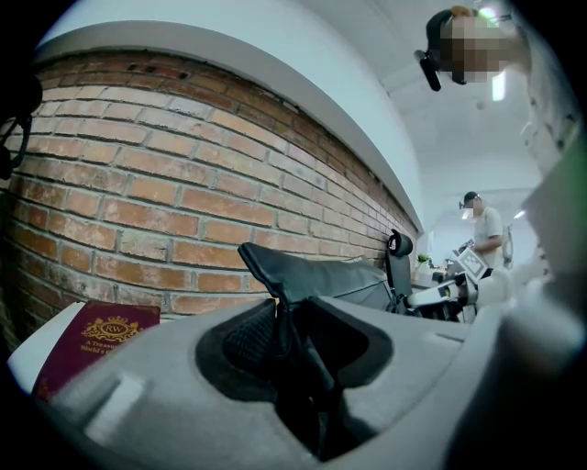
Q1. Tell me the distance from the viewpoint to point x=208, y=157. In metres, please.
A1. roughly 0.270 metres

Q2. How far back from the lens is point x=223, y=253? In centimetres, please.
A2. roughly 29.7 centimetres

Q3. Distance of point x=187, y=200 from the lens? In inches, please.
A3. roughly 9.8 inches

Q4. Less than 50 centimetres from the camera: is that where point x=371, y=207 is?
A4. no

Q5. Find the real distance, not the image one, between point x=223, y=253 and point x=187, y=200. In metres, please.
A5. roughly 0.142 metres

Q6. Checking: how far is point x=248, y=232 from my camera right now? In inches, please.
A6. roughly 13.1 inches

